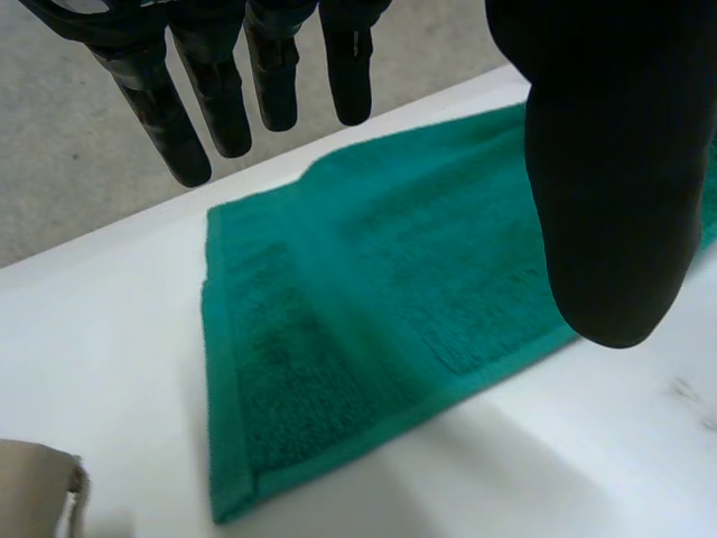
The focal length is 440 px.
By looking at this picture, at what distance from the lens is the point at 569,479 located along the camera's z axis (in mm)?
143

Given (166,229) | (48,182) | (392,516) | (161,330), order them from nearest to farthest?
(392,516)
(161,330)
(166,229)
(48,182)

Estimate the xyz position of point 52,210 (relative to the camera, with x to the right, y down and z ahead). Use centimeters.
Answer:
(-42.4, -8.6, 60.1)

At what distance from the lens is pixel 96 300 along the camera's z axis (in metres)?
0.365

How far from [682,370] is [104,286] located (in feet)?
1.365

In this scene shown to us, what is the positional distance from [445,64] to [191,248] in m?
0.656

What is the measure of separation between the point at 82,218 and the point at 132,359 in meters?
0.454

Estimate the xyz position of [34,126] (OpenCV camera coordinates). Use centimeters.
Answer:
(-42.1, -19.0, 56.4)

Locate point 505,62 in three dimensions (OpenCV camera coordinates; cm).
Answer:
(30.0, -43.2, 89.6)

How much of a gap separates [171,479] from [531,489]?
0.466ft

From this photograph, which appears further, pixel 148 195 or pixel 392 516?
pixel 148 195

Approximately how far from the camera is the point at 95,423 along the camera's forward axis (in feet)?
0.744

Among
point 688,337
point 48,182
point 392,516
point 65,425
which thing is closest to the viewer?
point 392,516

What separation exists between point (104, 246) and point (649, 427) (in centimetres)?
55.2

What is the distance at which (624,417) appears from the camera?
156 millimetres

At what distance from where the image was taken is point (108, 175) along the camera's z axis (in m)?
0.621

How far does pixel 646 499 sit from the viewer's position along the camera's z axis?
13.2cm

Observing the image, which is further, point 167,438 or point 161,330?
point 161,330

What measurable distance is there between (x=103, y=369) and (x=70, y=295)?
17.0 centimetres

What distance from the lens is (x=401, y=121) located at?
71.1 cm

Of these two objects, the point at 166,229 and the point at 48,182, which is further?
the point at 48,182

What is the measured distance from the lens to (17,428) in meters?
0.242

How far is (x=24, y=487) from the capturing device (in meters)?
0.102
